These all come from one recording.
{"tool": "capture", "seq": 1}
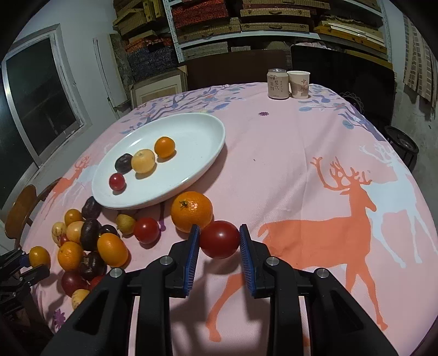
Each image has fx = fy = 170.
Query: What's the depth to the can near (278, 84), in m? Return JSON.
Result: {"result_m": 0.396}
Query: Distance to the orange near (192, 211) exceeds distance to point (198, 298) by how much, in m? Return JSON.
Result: {"result_m": 0.035}
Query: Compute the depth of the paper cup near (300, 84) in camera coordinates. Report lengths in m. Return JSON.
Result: {"result_m": 0.385}
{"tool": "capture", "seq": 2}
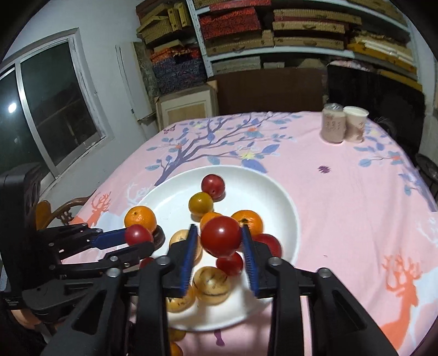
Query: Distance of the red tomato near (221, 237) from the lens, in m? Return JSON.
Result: {"result_m": 0.110}
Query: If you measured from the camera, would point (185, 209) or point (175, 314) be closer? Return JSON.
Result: {"result": "point (175, 314)"}
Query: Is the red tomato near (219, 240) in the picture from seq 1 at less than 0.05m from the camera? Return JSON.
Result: {"result": false}
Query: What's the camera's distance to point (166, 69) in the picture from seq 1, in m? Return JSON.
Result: {"result_m": 1.267}
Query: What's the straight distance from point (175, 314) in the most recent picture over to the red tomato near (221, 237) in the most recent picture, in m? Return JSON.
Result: {"result_m": 0.122}
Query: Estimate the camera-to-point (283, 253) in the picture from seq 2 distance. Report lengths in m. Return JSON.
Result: {"result_m": 0.169}
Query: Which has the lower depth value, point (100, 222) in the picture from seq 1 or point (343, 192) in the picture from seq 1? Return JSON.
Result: {"result": "point (343, 192) in the picture from seq 1"}
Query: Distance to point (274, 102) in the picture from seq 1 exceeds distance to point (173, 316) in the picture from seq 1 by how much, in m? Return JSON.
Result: {"result_m": 0.302}
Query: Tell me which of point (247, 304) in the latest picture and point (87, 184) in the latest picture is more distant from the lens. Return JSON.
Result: {"result": "point (87, 184) in the latest picture"}
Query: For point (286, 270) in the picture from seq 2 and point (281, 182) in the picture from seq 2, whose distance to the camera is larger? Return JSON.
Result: {"result": "point (281, 182) in the picture from seq 2"}
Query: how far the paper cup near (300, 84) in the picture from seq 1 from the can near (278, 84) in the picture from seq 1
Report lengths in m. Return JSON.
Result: {"result_m": 0.069}
